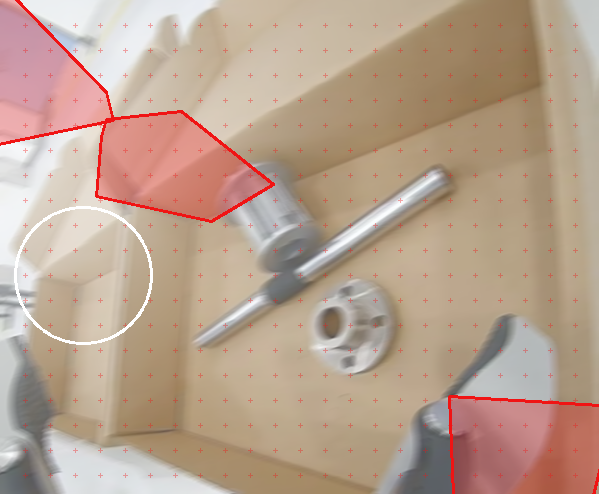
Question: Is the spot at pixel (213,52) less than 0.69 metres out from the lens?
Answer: yes

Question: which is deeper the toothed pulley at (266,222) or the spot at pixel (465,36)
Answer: I'd go with the toothed pulley at (266,222).

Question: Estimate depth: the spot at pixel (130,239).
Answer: Its depth is about 0.358 metres.

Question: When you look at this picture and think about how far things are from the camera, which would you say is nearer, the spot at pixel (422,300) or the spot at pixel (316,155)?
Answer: I'd say the spot at pixel (422,300).

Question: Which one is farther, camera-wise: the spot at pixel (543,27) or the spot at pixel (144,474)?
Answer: The spot at pixel (144,474) sits farther back.

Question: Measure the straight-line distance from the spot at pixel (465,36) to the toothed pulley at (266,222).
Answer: 0.143 metres

